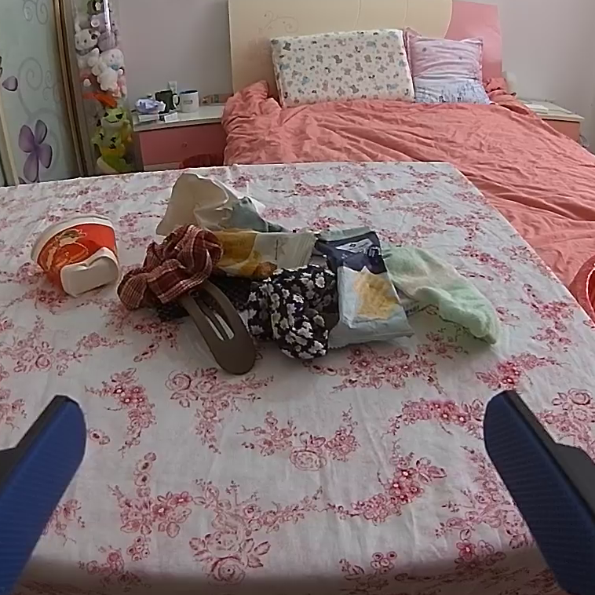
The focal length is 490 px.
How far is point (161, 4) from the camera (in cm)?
212.7
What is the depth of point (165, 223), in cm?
47.6
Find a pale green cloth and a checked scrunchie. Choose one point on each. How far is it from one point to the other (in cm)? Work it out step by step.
Pale green cloth: at (449, 290), depth ≈ 37.2 cm
Checked scrunchie: at (173, 271), depth ≈ 37.6 cm
Difference across the image ≈ 22.0 cm
Depth difference = 37.6 − 37.2 = 0.4 cm
Distance = √(difference across the image² + depth difference²) = √(22.0² + 0.4²) = 22.0 cm
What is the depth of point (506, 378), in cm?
31.6
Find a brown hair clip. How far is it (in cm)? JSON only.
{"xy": [221, 333], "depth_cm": 35.1}
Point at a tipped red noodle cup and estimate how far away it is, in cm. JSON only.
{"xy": [74, 251], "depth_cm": 42.4}
